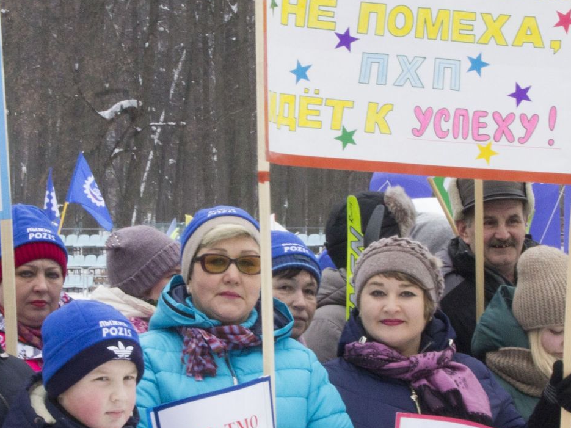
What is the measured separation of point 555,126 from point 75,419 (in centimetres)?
166

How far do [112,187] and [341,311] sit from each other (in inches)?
1194

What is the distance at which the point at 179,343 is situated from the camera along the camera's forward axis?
9.49 ft

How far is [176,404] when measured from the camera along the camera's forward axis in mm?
2599

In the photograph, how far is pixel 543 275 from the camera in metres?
3.44

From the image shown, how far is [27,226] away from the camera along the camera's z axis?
3757mm

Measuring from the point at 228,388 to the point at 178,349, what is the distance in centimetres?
27

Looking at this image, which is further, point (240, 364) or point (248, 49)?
point (248, 49)

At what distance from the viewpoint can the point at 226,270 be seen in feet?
9.71

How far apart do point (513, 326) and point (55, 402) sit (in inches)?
64.6

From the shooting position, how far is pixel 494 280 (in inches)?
164

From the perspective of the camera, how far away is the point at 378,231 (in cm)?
476

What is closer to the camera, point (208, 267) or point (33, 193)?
point (208, 267)

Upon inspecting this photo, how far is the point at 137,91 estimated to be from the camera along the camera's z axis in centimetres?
2168

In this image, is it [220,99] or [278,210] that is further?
[278,210]

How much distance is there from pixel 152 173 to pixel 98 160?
7656 mm

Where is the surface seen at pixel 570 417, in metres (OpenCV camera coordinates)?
(0.81, 0.58, 3.05)

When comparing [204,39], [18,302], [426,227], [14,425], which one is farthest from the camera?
[204,39]

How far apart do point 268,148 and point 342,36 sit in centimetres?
40

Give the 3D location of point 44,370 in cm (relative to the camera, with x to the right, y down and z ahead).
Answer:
(-56, 37, 246)

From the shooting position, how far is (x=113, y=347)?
2.43 m

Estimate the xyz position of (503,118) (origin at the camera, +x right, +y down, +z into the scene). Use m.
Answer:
(0.63, -0.28, 3.18)

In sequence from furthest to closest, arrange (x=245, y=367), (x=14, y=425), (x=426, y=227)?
(x=426, y=227) > (x=245, y=367) > (x=14, y=425)
